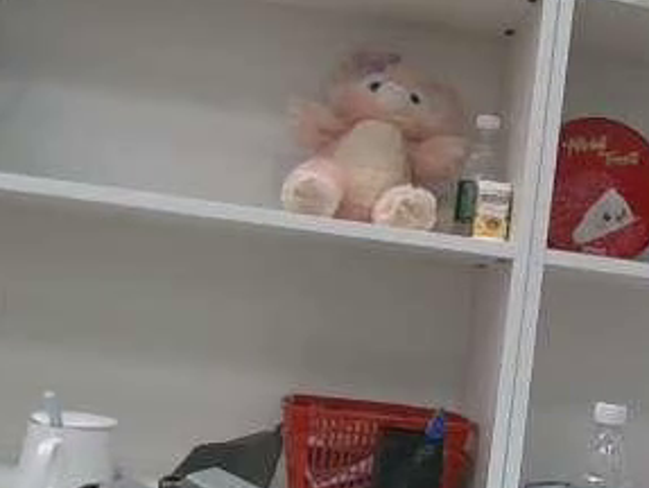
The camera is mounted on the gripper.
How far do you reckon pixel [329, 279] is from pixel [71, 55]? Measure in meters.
0.48

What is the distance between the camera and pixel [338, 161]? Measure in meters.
1.17

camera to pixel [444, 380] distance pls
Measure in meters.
1.28

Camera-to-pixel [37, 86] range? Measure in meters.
1.30

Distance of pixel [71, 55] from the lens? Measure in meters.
1.31

